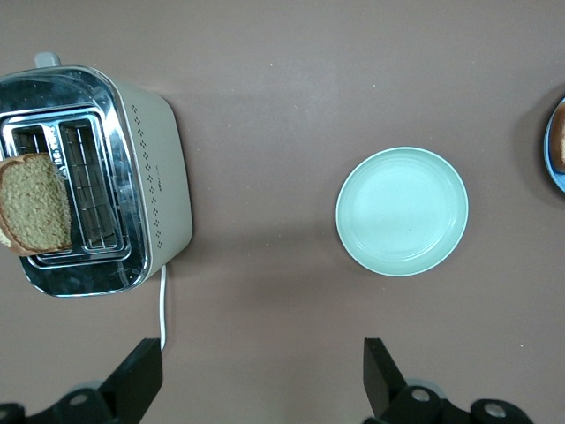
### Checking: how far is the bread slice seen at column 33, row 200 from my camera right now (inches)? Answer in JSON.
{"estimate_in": 14.0}

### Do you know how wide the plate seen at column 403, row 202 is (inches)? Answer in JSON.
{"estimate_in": 7.8}

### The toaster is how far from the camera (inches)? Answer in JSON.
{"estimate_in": 13.9}

